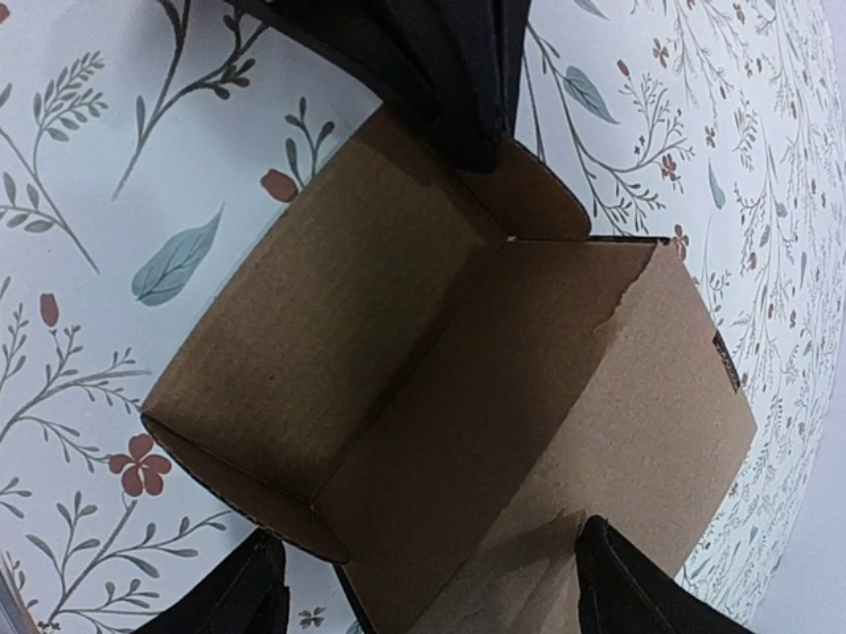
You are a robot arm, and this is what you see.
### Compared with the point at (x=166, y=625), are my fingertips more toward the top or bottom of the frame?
Top

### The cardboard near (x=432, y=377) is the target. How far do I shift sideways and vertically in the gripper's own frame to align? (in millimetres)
Right by 1 millimetre, then up by 21 millimetres

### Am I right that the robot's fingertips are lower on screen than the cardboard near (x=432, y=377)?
Yes

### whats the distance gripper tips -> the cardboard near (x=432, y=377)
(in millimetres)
~45 millimetres

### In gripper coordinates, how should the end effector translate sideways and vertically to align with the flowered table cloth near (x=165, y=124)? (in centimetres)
Left by 7 centimetres, then up by 9 centimetres

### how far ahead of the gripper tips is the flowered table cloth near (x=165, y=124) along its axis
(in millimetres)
~44 millimetres

